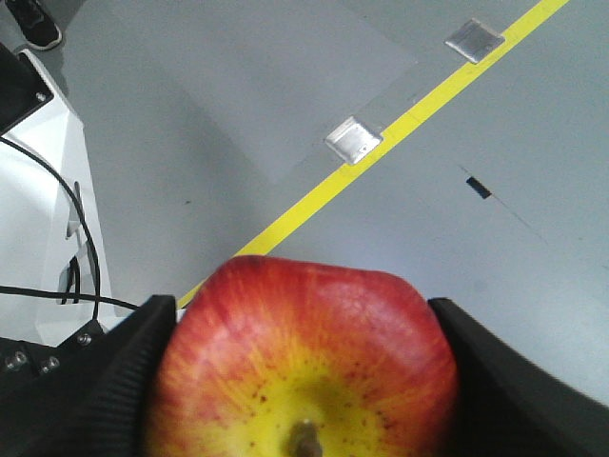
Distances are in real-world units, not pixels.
- measured distance the point at [498, 212] to the point at [565, 281]: 20.8 cm
- measured distance the point at [304, 429] to the point at [21, 357]: 32.2 cm
- measured distance the point at [234, 90] to the point at [544, 319]: 101.9 cm
- excess range of the point at [234, 90] relative to the point at [565, 281]: 37.3 cm
- nearest pick (the point at [21, 357], the point at [373, 333]): the point at [373, 333]
- nearest to cam (the point at [304, 429]|the point at [498, 212]): the point at [304, 429]
